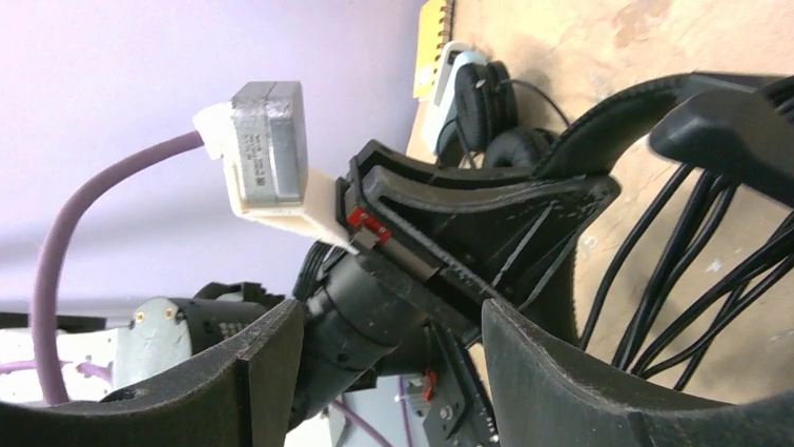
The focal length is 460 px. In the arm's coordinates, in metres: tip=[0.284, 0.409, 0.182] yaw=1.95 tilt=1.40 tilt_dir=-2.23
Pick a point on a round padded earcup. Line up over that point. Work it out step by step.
Round padded earcup: pixel (475, 115)
Going straight down, the gripper lands at: (700, 307)
Offset right in the picture ≈ -0.137 m
Offset up in the picture ≈ 0.141 m
Picture right, in the arm's axes = (cos(yaw), sin(yaw)) = (cos(1.95), sin(1.95)) = (-0.370, 0.929)
Picture up, in the arm's axes = (-sin(yaw), cos(yaw)) = (-0.929, -0.370)
Move = offset right × picture right + offset up × picture up = -0.137 × (-0.370, 0.929) + 0.141 × (-0.929, -0.370) = (-0.080, -0.179) m
New position = tip + move = (0.284, 0.409) + (-0.080, -0.179) = (0.204, 0.230) m
Distance to move = √((-0.080)² + (-0.179)²) = 0.196 m
Already lined up (within 0.02 m)? 0.196 ≥ 0.02, so no
